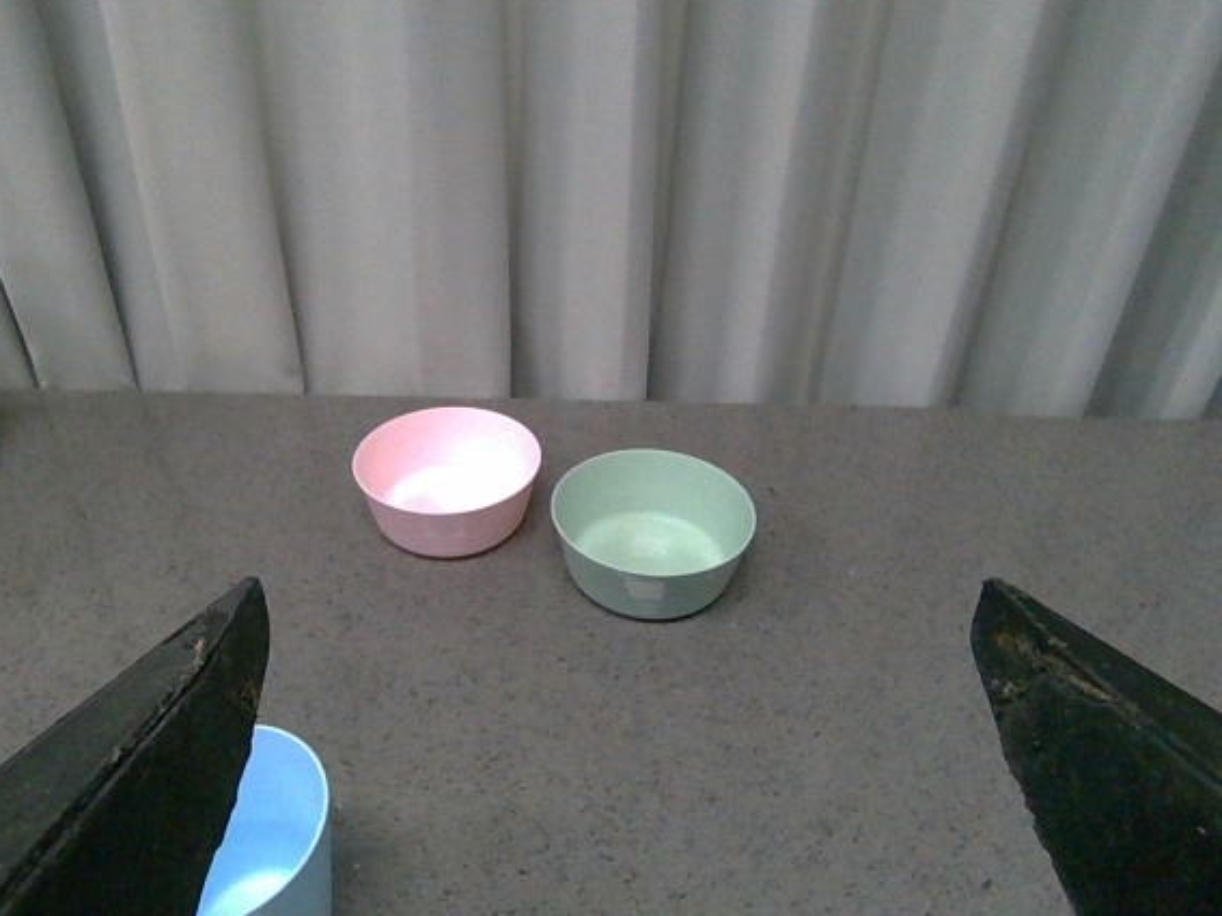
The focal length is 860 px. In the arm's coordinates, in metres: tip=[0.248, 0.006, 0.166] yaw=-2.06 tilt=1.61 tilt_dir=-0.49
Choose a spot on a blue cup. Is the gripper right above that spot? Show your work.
Blue cup: at (281, 776)
Spot straight below the gripper: below the image
Error right in the image ≈ -0.114 m
Error up in the image ≈ 0.148 m
Image right, in the arm's axes = (cos(yaw), sin(yaw)) = (cos(-2.06), sin(-2.06)) = (-0.470, -0.883)
Image up, in the arm's axes = (-sin(yaw), cos(yaw)) = (0.883, -0.470)
Move = error right * image right + error up * image up = -0.114 * (-0.470, -0.883) + 0.148 * (0.883, -0.470) = (0.184, 0.031) m
Goal = tip + move = (0.248, 0.006) + (0.184, 0.031) = (0.432, 0.037) m
Distance to move = sqrt(0.184^2 + 0.031^2) = 0.187 m
Lined up (within 0.02 m)? 0.187 >= 0.02, so no
